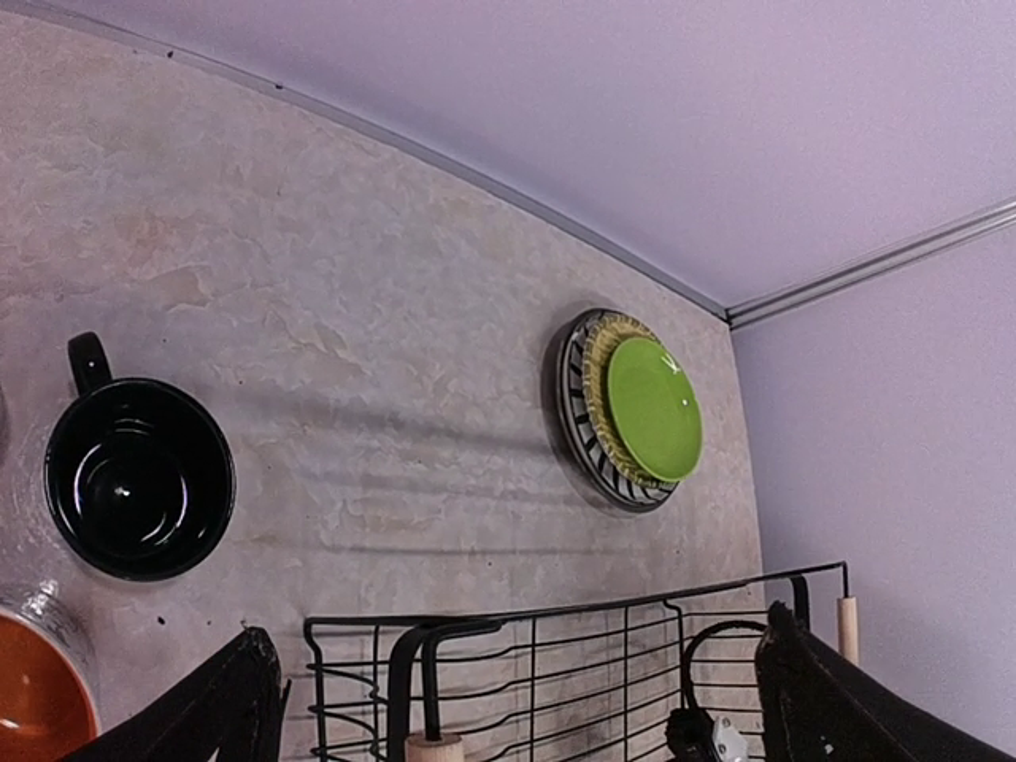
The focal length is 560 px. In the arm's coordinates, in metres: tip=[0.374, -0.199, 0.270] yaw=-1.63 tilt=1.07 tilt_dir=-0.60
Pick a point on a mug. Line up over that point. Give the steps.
Mug: at (138, 461)
Spot straight below the gripper: (205, 606)
Offset right in the image: about -0.050 m
Offset up in the image: about 0.075 m
Image right, in the arm's axes = (cos(yaw), sin(yaw)) = (cos(-1.63), sin(-1.63)) = (-0.059, -0.998)
Image up, in the arm's axes = (-sin(yaw), cos(yaw)) = (0.998, -0.059)
Move = offset right * image right + offset up * image up = -0.050 * (-0.059, -0.998) + 0.075 * (0.998, -0.059) = (0.078, 0.045) m
Goal = tip + move = (0.374, -0.199) + (0.078, 0.045) = (0.452, -0.154) m
Length of the move = sqrt(0.078^2 + 0.045^2) = 0.090 m
Lined up to begin with (within 0.02 m)? 0.090 >= 0.02, so no
